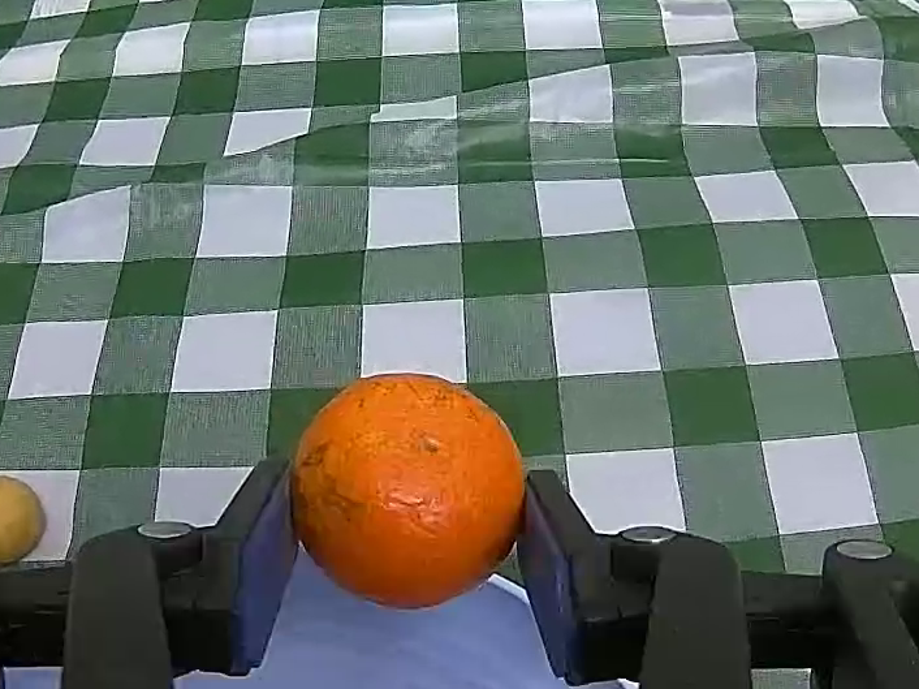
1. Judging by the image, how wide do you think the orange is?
Probably around 35 mm.
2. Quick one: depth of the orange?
132 mm.
